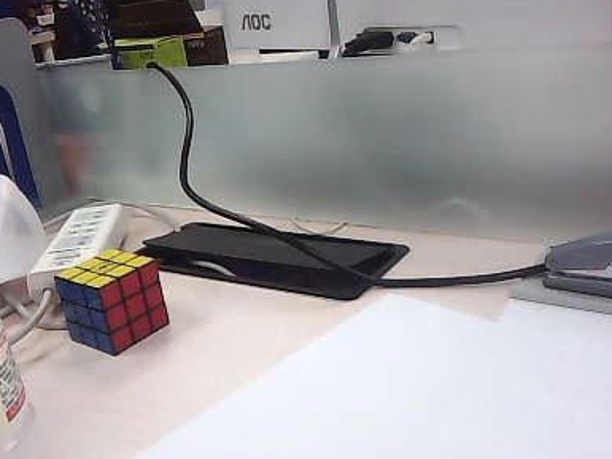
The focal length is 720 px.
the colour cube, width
0.078 m.
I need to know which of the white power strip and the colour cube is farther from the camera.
The white power strip.
